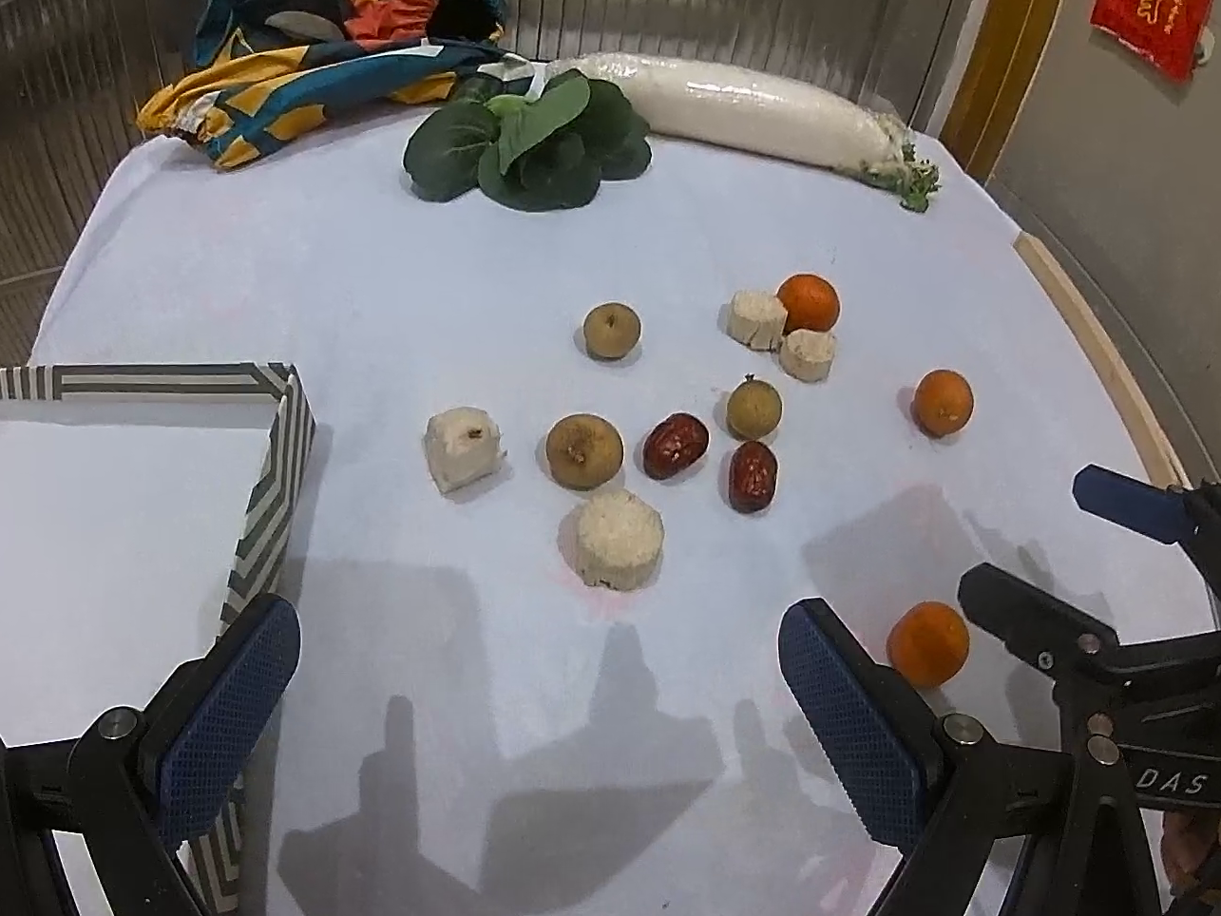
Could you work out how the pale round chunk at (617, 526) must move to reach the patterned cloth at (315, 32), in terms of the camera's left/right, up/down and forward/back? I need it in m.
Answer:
left by 0.226, then up by 0.399, then forward by 0.215
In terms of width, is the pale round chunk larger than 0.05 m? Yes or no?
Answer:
no
